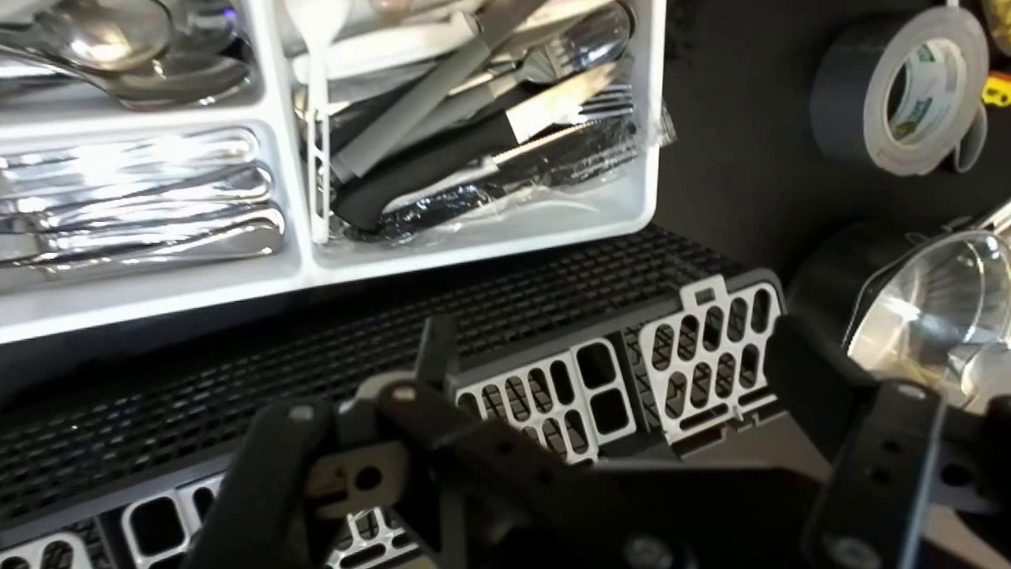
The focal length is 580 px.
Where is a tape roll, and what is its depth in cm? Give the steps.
Pixel: (861, 88)
Endpoints: (813, 82), (981, 95)
Size in pixels = sqrt((981 - 813)^2 + (95 - 82)^2) = 169 px
True size ≈ 13.0 cm
Distance = focal length * true size / size in pixels = 580 * 13.0 / 169 = 44.6 cm
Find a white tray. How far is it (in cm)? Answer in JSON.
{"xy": [312, 272], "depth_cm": 32.3}
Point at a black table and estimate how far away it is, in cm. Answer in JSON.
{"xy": [726, 173], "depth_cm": 44.7}
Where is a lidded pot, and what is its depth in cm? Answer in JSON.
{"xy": [940, 308], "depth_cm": 50.8}
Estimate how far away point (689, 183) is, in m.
0.439
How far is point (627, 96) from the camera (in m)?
0.362
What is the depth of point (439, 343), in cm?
14.1
